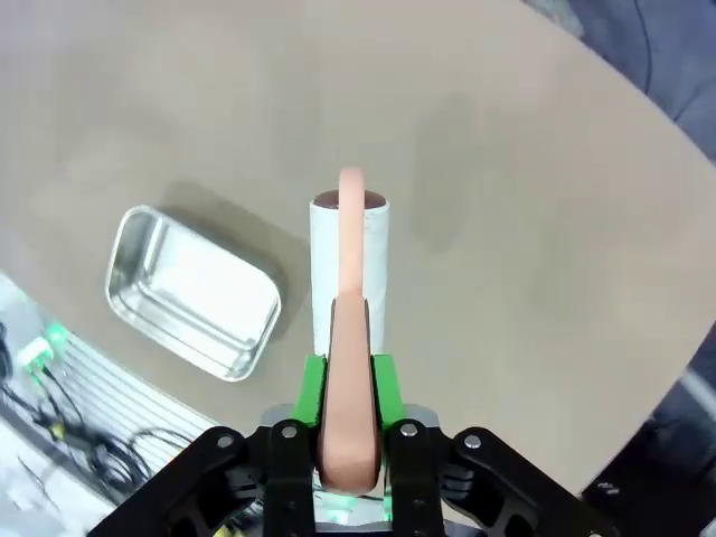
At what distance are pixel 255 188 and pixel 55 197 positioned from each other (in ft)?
0.944

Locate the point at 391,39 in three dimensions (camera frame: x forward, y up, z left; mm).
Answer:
(339, 223, -30)

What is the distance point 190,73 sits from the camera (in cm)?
35.9

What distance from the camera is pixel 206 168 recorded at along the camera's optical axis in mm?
390

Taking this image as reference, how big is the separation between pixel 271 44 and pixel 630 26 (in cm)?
144.0

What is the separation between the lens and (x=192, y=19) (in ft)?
1.116

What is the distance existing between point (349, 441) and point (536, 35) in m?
0.398

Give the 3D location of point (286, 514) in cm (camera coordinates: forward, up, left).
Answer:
(7.7, -5.2, 1.6)

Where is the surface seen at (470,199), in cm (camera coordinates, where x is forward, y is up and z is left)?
(38.0, 7.4, -10.8)

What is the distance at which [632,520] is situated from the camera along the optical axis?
3.541ft

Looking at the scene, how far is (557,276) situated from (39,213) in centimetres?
64.5

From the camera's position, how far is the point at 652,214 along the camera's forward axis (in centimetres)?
36.4

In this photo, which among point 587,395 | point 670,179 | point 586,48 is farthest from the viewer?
point 587,395

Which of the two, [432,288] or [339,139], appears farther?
[432,288]

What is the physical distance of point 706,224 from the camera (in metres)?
0.358

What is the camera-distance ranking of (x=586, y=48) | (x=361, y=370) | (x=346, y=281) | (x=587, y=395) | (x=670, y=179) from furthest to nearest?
(x=587, y=395) → (x=670, y=179) → (x=586, y=48) → (x=346, y=281) → (x=361, y=370)

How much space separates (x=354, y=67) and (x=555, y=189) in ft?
0.757

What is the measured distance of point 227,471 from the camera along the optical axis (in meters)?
0.093

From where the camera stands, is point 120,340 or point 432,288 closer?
point 432,288

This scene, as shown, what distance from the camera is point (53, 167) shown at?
1.312ft

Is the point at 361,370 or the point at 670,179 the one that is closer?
the point at 361,370

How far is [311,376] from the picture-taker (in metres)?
0.135

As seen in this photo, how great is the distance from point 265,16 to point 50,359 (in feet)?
2.490
